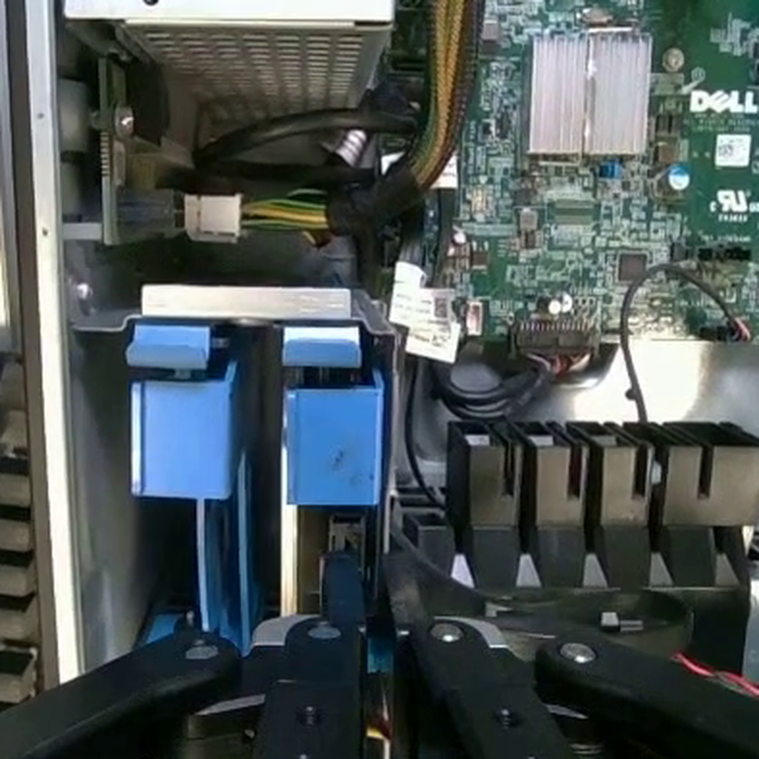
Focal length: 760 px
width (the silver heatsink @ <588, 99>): 4 centimetres
